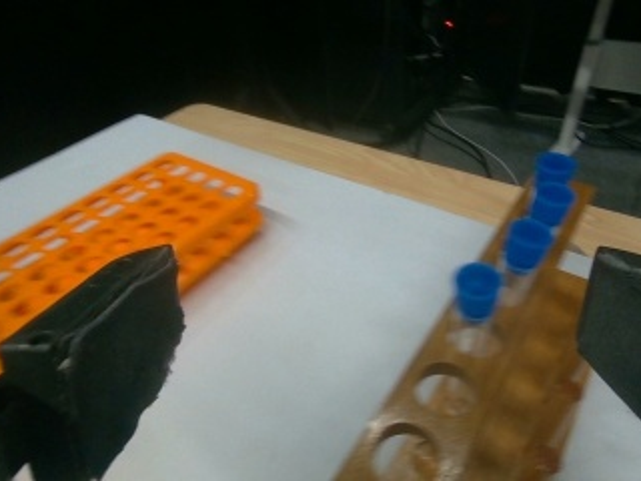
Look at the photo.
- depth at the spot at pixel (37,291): 11.2 inches
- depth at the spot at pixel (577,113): 57.2 inches
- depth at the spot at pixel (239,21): 56.5 inches
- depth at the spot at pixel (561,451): 8.1 inches
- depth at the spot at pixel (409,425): 6.1 inches
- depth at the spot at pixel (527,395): 9.1 inches
